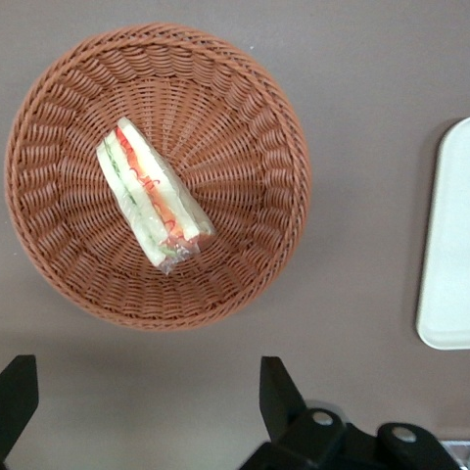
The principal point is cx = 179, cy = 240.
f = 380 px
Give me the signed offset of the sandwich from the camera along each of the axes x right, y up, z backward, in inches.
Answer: [-0.9, 1.5, -12.6]
